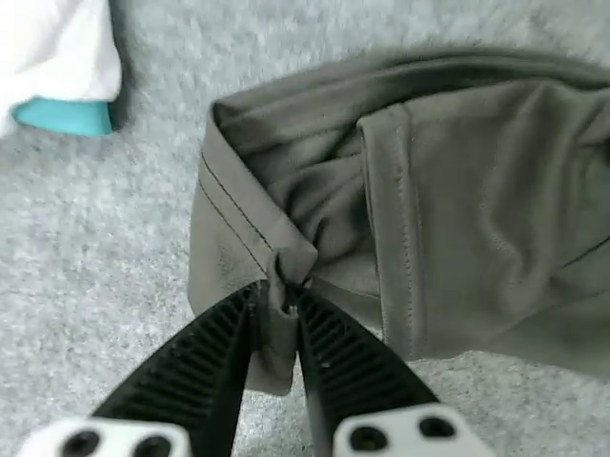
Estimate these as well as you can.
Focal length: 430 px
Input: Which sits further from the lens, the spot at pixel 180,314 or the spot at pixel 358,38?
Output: The spot at pixel 180,314
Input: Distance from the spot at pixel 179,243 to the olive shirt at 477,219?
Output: 0.126 meters
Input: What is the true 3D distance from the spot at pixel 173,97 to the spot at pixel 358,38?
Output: 0.078 meters
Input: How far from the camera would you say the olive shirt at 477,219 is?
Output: 0.174 meters
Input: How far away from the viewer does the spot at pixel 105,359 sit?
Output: 0.210 meters
